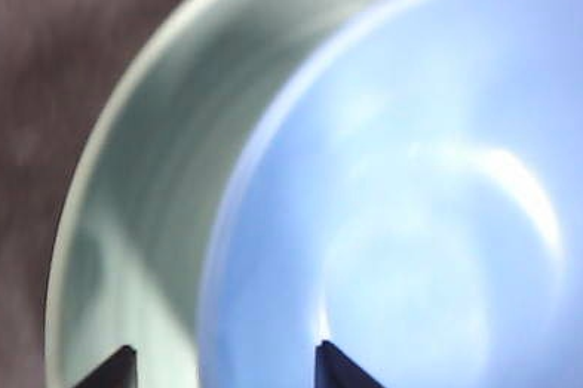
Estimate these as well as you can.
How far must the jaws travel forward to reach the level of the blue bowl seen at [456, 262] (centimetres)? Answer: 5 centimetres
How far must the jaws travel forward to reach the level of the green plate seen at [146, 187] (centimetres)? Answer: 4 centimetres
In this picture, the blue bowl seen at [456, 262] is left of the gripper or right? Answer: right
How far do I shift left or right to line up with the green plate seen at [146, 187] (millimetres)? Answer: left 20 millimetres
